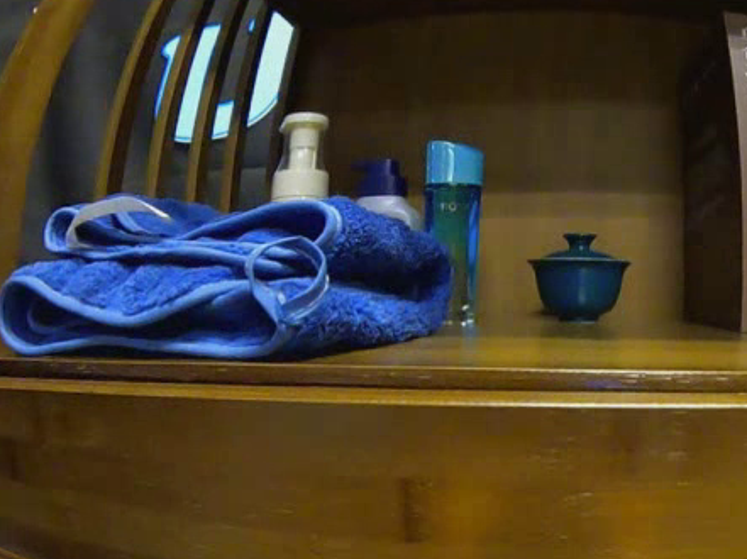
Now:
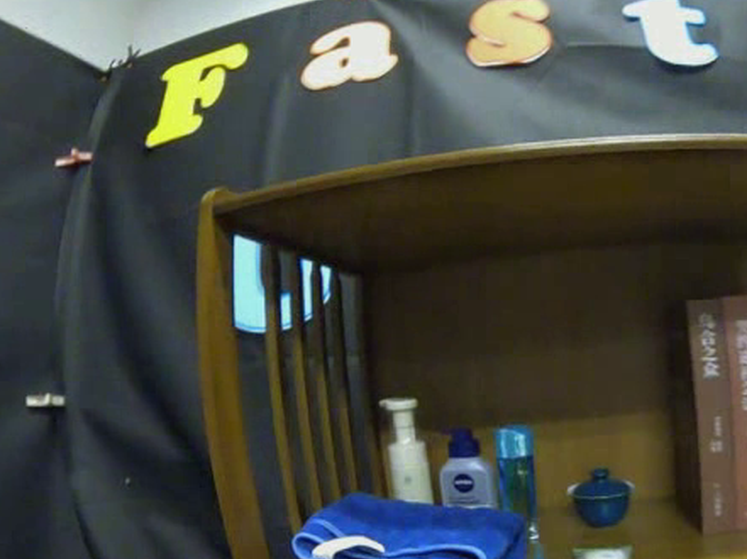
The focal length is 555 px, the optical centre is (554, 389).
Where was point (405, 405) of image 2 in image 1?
[308, 119]
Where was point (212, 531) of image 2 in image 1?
hidden
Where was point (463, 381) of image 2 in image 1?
[402, 143]
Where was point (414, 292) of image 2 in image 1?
[363, 44]
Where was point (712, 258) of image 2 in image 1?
hidden
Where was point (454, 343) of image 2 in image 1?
[401, 97]
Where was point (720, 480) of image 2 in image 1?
out of view
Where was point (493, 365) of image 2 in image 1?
[447, 123]
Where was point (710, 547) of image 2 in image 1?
out of view
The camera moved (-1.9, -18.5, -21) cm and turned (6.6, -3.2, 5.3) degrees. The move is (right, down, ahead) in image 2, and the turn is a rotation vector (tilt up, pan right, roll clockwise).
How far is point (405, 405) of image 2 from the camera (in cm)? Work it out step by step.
Same point in image 1: (308, 119)
Lens distortion: too large to triangulate
Depth by eye ~ 57.1 cm
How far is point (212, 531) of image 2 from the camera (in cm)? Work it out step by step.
Same point in image 1: hidden, so can't triangulate
Depth by eye ~ 101.6 cm
